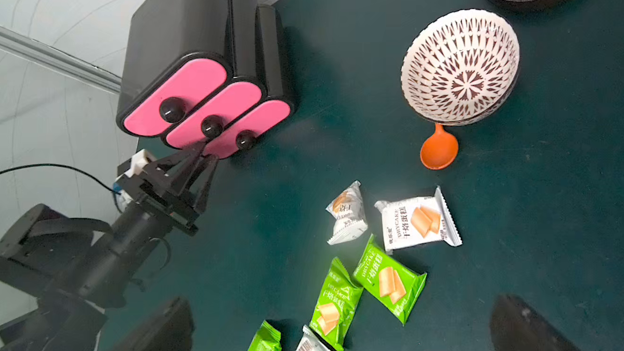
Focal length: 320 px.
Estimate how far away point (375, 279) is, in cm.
34.0
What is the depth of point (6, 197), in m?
0.608
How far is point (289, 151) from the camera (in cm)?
48.0
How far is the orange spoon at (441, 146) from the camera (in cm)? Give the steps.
Physical size ≈ 4.2 cm
Edge pixels: (428, 168), (449, 134)
Size in the image = √((449 − 428)² + (168 − 134)²) = 40 px
Distance from the camera = focal length × physical size / size in the image = 320 × 4.2 / 40 = 33.6 cm
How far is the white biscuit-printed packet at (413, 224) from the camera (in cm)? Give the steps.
Physical size ≈ 7.2 cm
Edge pixels: (383, 232), (450, 215)
Size in the image = √((450 − 383)² + (232 − 215)²) = 69 px
Distance from the camera = focal length × physical size / size in the image = 320 × 7.2 / 69 = 33.4 cm
